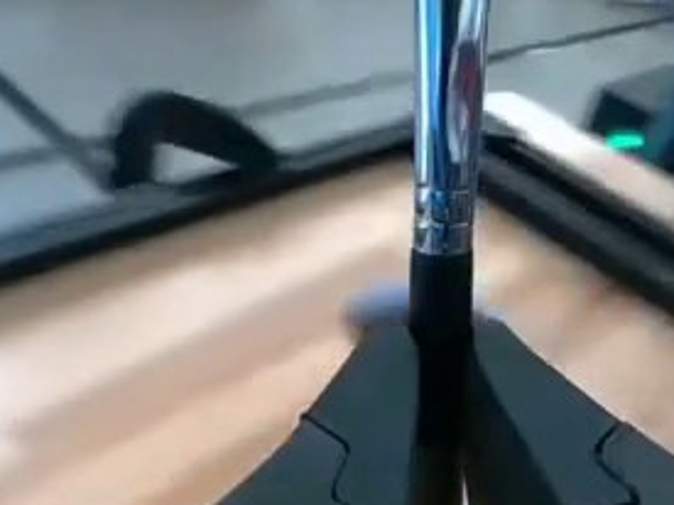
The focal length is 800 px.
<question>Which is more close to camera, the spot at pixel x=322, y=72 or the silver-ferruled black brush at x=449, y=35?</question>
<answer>the silver-ferruled black brush at x=449, y=35</answer>
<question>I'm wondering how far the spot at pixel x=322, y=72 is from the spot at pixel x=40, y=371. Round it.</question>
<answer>about 239cm</answer>
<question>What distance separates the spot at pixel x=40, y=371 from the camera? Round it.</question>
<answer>about 32cm</answer>
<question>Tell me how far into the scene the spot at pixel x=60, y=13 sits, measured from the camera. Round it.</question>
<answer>about 250cm</answer>
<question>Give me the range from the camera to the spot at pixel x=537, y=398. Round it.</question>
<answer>about 8cm</answer>
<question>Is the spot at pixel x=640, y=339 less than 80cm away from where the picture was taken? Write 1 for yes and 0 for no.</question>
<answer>1</answer>
